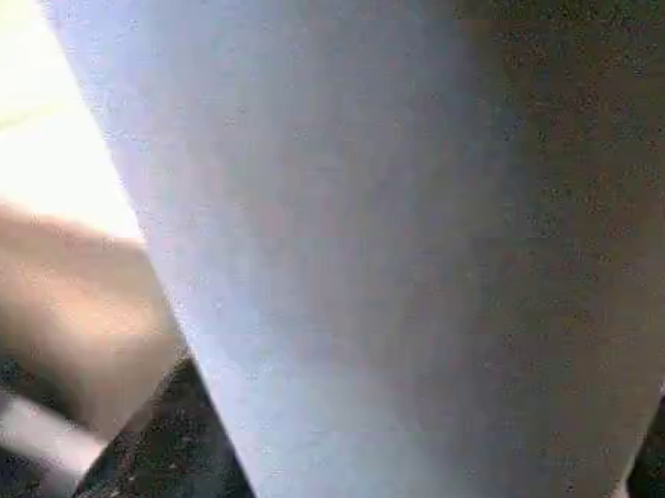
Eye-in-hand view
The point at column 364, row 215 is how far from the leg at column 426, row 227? 0.5 cm
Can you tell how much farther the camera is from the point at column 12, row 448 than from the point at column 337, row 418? 10.1 cm
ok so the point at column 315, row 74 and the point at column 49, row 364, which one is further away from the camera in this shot the point at column 49, row 364
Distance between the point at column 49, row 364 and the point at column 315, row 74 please 16.2 cm
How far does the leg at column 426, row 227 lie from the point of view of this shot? 4.3 cm
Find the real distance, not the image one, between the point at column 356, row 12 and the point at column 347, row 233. 1.5 cm
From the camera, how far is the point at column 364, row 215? 4.4 cm
